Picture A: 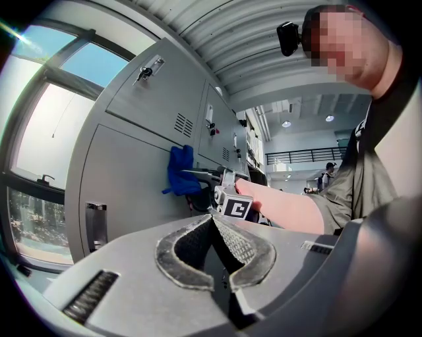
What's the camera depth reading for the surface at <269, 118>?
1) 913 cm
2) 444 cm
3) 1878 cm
2)
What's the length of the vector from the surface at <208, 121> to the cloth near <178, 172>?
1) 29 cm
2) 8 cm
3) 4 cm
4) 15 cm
1)
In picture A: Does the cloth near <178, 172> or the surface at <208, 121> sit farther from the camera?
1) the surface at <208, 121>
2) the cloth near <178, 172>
1)
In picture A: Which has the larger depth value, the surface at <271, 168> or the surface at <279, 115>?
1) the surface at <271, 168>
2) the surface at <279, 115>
1)
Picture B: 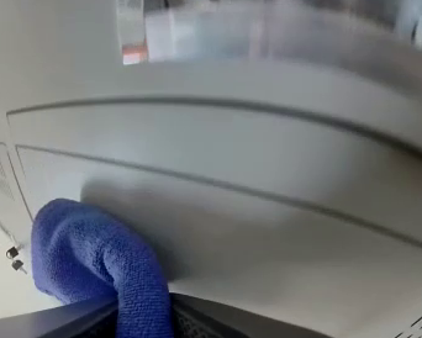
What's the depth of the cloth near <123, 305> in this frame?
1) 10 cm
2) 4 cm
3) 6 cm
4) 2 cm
3)
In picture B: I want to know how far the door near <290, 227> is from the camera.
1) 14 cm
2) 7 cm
2)
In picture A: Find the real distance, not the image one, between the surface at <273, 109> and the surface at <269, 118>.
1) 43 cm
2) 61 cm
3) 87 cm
2)
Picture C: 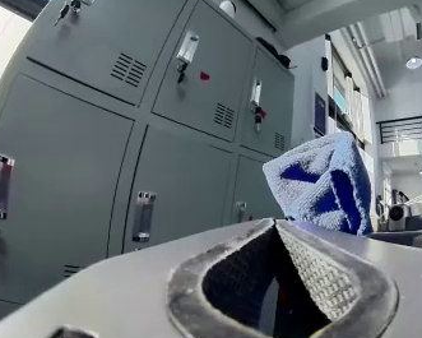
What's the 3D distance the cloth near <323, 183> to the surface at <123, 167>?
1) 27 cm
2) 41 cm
2)
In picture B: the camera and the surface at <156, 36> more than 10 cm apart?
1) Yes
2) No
2)
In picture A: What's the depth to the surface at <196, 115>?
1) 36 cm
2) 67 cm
1)
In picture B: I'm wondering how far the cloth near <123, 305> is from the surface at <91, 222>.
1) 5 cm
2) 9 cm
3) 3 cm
1)
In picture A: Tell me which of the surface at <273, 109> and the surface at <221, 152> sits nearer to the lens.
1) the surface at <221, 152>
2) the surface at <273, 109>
1)
